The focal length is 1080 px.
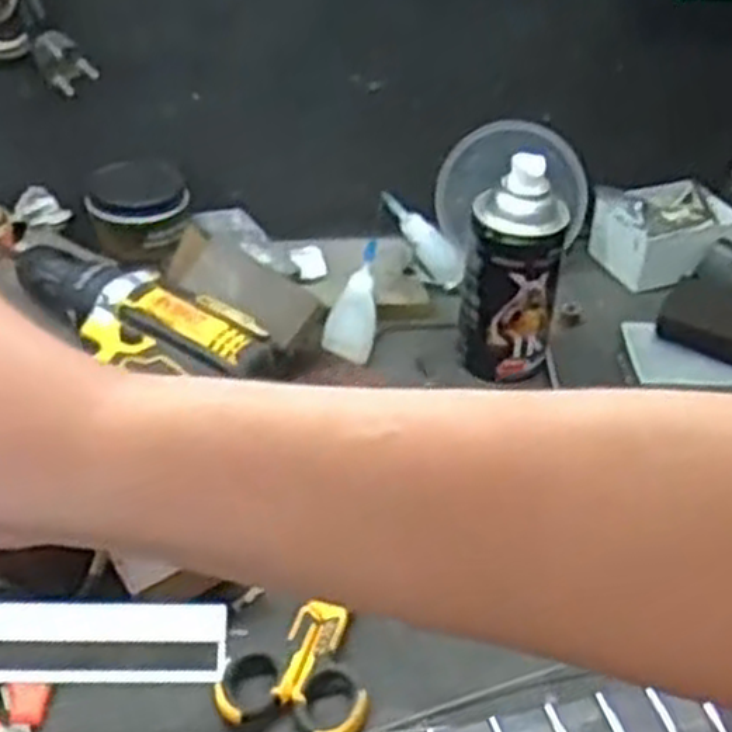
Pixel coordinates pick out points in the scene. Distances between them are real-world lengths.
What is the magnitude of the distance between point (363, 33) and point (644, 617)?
2.002 feet

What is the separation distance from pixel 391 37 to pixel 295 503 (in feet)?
1.970

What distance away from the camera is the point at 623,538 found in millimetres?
292

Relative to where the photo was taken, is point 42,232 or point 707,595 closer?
point 707,595

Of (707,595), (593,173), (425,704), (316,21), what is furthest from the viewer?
(593,173)

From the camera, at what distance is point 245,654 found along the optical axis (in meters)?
0.540

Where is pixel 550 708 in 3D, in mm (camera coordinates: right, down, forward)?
(82, 153, 468)

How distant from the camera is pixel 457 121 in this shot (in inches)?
34.00

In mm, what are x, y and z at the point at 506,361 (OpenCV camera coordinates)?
(98, -3, 751)

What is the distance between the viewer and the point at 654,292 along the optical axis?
0.834 meters

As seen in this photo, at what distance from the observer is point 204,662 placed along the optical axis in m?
0.497

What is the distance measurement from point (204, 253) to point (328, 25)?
196mm

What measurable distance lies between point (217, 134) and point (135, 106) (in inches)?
2.46

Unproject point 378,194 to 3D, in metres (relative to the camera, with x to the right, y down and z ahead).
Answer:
(0.011, -0.137, 0.880)

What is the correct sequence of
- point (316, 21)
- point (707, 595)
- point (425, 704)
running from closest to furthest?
point (707, 595) < point (425, 704) < point (316, 21)

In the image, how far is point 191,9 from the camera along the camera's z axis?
777 millimetres

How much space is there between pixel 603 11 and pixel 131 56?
35.9 cm

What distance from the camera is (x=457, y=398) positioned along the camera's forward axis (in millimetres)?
303

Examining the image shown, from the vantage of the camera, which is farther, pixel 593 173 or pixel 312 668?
pixel 593 173

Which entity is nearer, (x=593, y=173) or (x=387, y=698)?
(x=387, y=698)

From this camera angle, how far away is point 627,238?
2.858 feet

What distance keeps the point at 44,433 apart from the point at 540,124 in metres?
0.666

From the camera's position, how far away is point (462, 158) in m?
0.881
